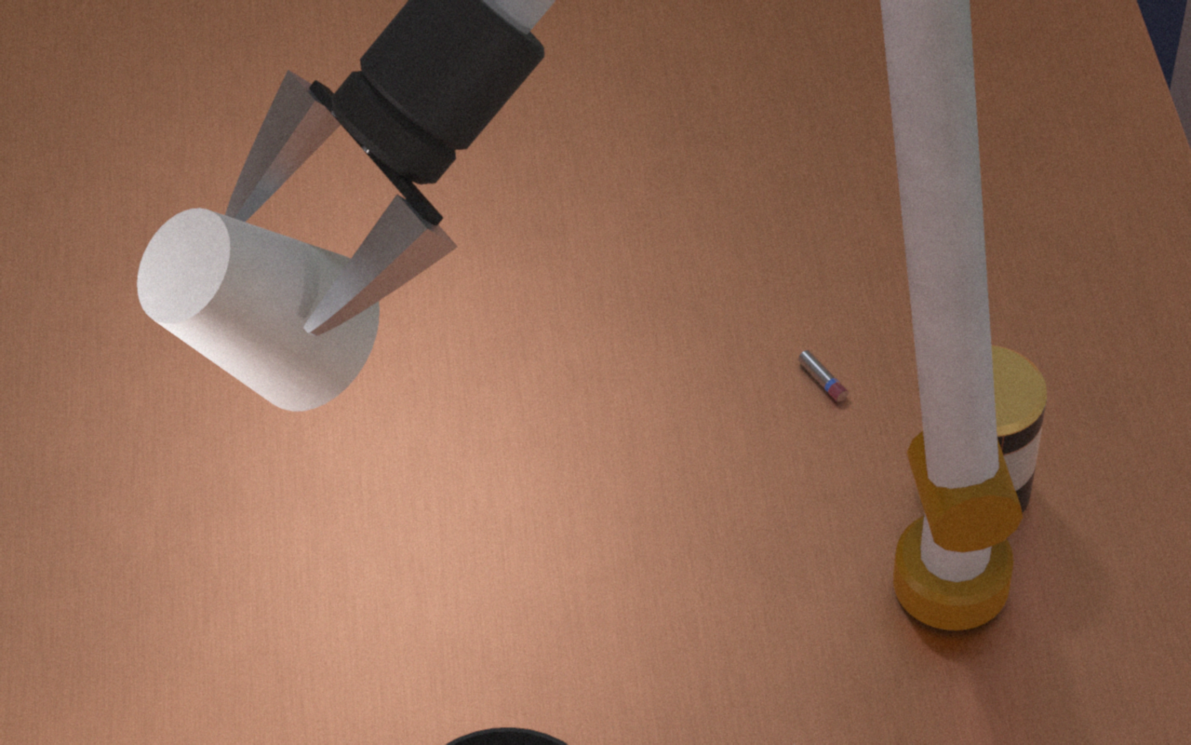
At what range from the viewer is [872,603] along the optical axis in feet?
5.478

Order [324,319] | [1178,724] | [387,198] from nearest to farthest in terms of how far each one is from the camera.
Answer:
[324,319]
[1178,724]
[387,198]

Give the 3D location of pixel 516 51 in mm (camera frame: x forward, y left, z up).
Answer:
(1298, 39, 159)

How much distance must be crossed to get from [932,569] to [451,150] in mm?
483

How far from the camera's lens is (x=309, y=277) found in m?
1.337

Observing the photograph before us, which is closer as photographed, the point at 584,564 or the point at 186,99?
the point at 584,564

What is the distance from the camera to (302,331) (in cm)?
133.4

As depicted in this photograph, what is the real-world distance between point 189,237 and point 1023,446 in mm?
583

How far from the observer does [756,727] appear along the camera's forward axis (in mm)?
1613

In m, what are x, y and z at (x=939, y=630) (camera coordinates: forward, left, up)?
(1.655, -0.217, -0.163)

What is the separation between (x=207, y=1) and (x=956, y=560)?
0.793m

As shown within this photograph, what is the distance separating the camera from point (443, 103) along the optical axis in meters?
1.298

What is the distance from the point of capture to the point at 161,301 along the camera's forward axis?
131.4 cm

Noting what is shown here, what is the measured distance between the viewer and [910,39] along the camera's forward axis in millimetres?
1272

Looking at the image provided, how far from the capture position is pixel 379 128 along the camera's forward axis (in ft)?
4.266

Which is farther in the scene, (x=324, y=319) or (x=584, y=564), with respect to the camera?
(x=584, y=564)

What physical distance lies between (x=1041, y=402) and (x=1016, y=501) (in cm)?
9.1

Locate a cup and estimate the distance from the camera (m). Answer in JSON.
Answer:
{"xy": [254, 306], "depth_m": 1.310}
